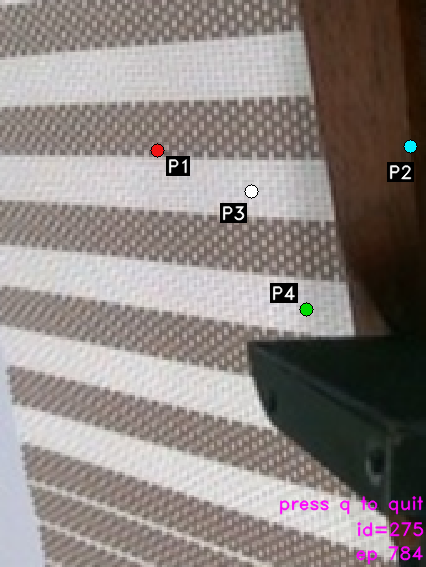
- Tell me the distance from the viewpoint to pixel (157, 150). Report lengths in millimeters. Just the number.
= 155
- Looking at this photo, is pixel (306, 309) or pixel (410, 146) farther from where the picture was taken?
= pixel (306, 309)
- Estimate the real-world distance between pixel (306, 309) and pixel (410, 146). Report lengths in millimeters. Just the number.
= 63
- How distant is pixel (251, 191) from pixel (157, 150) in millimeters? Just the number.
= 24
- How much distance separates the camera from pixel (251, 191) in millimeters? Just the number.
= 145
